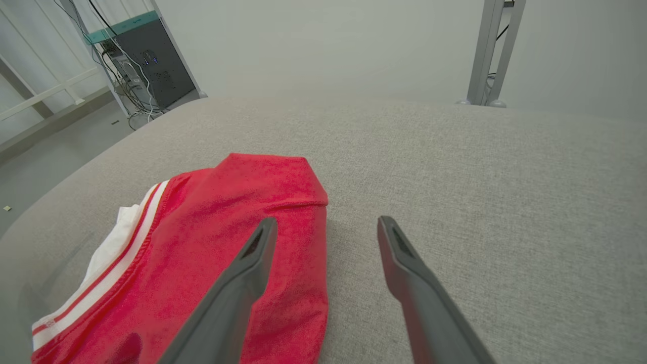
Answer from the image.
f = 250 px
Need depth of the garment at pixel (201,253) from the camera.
Roughly 16 cm.
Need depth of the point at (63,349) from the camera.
Roughly 16 cm.
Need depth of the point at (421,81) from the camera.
Roughly 60 cm.
